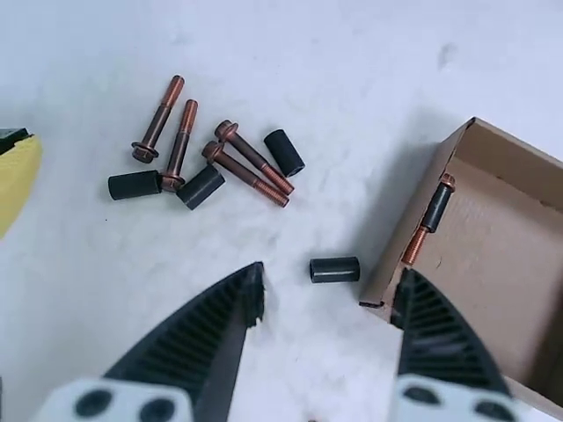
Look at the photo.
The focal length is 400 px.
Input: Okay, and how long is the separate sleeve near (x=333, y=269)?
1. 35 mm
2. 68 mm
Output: 1.
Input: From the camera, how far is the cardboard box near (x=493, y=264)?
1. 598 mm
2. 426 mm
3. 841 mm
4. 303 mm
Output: 4.
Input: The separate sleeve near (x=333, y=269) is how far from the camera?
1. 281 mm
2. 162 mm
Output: 1.
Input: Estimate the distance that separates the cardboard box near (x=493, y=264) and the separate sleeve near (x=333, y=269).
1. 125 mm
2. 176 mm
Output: 1.
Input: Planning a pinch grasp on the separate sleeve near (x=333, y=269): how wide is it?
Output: 17 mm.
